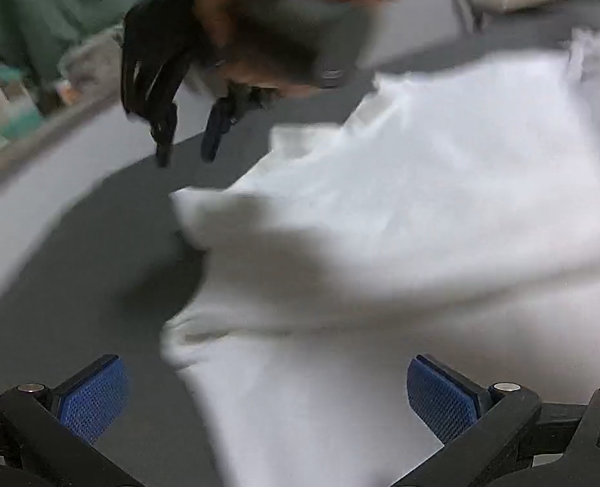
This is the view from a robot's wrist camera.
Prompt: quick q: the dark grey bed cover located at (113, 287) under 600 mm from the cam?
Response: Yes

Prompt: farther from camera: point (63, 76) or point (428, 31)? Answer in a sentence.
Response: Point (428, 31) is further away.

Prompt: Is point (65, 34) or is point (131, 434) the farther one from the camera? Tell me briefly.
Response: Point (65, 34), I'd say.

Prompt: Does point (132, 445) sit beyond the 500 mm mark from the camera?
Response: No

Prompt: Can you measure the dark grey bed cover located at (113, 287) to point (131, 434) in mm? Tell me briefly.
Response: Approximately 210 mm.

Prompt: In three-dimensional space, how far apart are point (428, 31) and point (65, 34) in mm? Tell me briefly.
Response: Best guess: 1303 mm.

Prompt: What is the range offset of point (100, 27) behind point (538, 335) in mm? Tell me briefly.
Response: Estimated 1056 mm.

